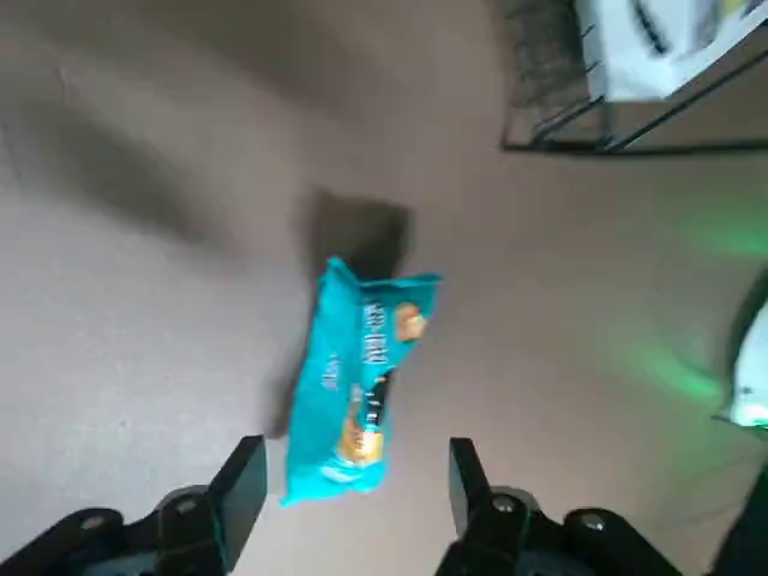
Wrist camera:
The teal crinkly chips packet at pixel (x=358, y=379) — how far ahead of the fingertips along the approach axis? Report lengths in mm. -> 37 millimetres along the approach axis.
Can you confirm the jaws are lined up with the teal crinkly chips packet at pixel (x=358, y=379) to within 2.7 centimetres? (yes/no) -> Yes.
